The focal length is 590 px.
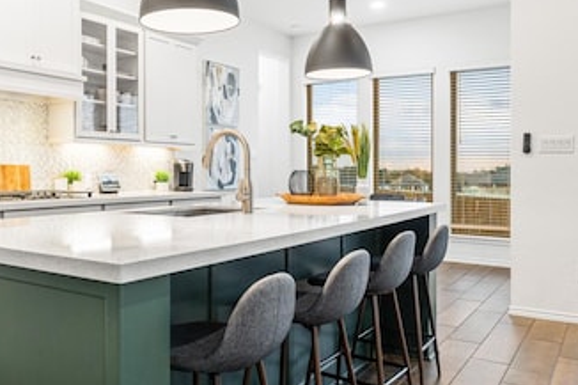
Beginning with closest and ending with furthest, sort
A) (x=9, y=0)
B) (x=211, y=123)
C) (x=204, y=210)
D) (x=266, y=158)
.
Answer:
(x=204, y=210)
(x=9, y=0)
(x=211, y=123)
(x=266, y=158)

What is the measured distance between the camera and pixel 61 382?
4.63 ft

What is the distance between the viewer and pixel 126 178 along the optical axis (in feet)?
18.2

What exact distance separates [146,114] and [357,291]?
3636mm

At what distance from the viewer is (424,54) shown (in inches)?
307

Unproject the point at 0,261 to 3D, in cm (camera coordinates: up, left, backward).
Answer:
(-19, 76, -146)

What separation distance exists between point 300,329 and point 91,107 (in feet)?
9.61

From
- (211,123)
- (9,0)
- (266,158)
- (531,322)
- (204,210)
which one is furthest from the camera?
(266,158)

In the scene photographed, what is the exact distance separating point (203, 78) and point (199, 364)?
17.8 ft

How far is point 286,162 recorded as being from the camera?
28.2ft

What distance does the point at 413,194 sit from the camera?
8024 mm

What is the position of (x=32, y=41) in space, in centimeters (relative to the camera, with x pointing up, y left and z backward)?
(110, 187, -402)

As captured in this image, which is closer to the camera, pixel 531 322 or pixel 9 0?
pixel 9 0

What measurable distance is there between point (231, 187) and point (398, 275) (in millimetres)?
4696

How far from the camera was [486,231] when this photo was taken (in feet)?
25.0

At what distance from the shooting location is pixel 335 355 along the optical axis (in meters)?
3.17

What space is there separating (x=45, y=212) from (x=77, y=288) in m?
2.76

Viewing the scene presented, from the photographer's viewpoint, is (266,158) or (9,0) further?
(266,158)

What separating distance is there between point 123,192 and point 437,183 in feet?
13.5

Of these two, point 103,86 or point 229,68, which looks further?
point 229,68

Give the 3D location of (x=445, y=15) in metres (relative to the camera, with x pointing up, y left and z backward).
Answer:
(2.20, -1.88, -7.67)

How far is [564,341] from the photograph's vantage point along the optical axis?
13.9ft

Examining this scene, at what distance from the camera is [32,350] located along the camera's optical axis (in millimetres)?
1460
